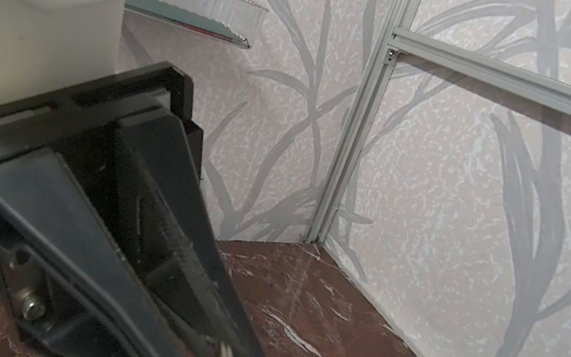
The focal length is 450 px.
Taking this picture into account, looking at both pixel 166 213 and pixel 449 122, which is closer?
pixel 166 213

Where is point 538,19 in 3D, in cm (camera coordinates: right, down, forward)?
(33.1, -19.9, 64.7)

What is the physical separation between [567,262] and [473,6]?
367 millimetres

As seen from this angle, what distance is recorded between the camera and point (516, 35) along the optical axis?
67.1cm

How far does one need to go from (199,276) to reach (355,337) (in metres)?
0.615

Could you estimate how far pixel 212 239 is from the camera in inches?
4.85

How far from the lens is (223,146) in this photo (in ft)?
2.589

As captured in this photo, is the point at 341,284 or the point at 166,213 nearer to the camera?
the point at 166,213

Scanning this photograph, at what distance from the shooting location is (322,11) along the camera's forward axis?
76.9cm

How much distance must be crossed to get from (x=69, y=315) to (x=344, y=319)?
624mm

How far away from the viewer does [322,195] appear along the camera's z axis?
93.5 cm

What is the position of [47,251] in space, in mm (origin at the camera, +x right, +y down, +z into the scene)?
(-59, 17, 105)

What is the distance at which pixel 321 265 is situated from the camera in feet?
2.761

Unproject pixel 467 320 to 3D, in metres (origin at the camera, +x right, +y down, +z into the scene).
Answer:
(0.253, 0.189, 0.692)

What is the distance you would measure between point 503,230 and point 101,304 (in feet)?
2.142

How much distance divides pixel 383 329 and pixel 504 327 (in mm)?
164

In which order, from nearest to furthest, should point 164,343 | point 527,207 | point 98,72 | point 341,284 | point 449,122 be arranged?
point 164,343 < point 98,72 < point 527,207 < point 449,122 < point 341,284

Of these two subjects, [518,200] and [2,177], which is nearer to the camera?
[2,177]

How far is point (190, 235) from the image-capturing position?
0.397 feet

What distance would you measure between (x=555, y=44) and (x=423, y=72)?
0.652ft

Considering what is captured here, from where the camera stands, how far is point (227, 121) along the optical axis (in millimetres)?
773

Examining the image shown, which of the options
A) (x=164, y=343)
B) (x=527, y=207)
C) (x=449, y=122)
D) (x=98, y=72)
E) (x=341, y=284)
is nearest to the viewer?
(x=164, y=343)

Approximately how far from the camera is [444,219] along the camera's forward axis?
2.416 ft
